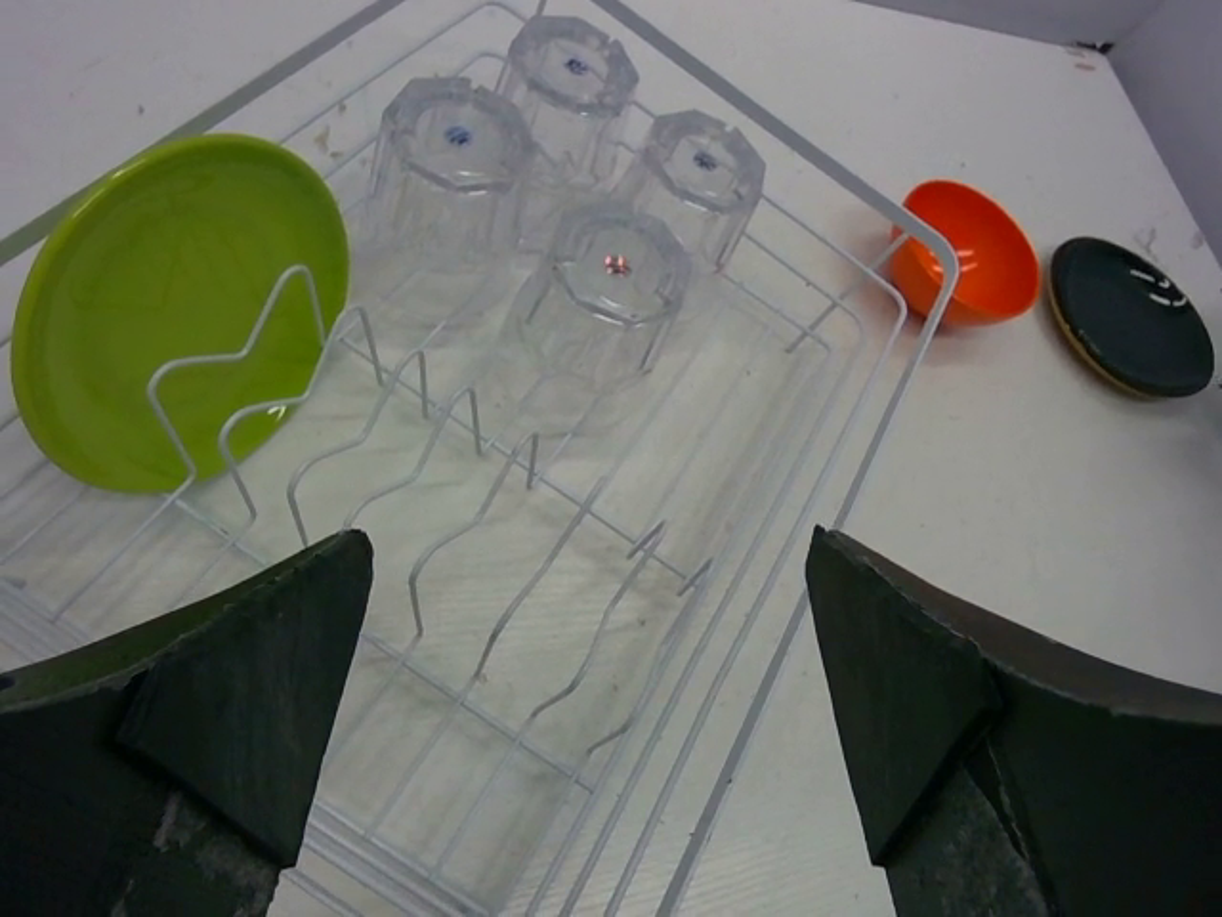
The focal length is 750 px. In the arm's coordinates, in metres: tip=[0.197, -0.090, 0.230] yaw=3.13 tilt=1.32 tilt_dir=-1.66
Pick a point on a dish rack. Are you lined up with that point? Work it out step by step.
Dish rack: pixel (575, 587)
Going straight down, the gripper lands at: (451, 727)
Gap right in the image ≈ 0.055 m
Gap up in the image ≈ 0.070 m
Image right, in the arm's axes = (cos(yaw), sin(yaw)) = (cos(3.13), sin(3.13)) = (-1.000, 0.012)
Image up, in the arm's axes = (-sin(yaw), cos(yaw)) = (-0.012, -1.000)
Move = gap right × image right + gap up × image up = 0.055 × (-1.000, 0.012) + 0.070 × (-0.012, -1.000) = (-0.056, -0.069) m
Target = tip + move = (0.197, -0.090) + (-0.056, -0.069) = (0.141, -0.159) m
Distance to move = √((-0.056)² + (-0.069)²) = 0.089 m
Lined up (within 0.02 m)? 0.089 ≥ 0.02, so no
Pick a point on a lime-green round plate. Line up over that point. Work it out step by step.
Lime-green round plate: pixel (159, 272)
Going straight down, the gripper lands at: (451, 727)
Gap right in the image ≈ -0.132 m
Gap up in the image ≈ 0.138 m
Image right, in the arm's axes = (cos(yaw), sin(yaw)) = (cos(3.13), sin(3.13)) = (-1.000, 0.012)
Image up, in the arm's axes = (-sin(yaw), cos(yaw)) = (-0.012, -1.000)
Move = gap right × image right + gap up × image up = -0.132 × (-1.000, 0.012) + 0.138 × (-0.012, -1.000) = (0.130, -0.140) m
Target = tip + move = (0.197, -0.090) + (0.130, -0.140) = (0.327, -0.230) m
Distance to move = √(0.130² + (-0.140)²) = 0.191 m
Lined up already (within 0.02 m)? 0.191 ≥ 0.02, so no
